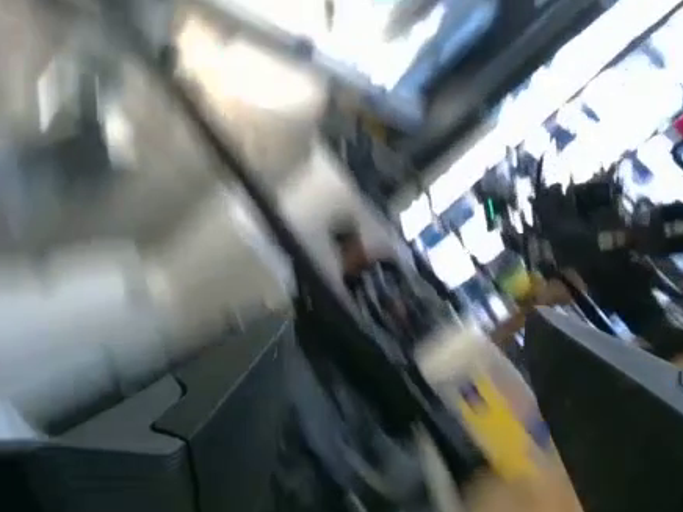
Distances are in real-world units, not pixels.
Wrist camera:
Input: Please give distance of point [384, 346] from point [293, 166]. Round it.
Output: 2.9 meters
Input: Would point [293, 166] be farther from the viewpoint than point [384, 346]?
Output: yes
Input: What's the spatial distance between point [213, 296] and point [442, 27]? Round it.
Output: 2.6 meters
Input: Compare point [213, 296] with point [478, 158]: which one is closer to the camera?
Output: point [213, 296]
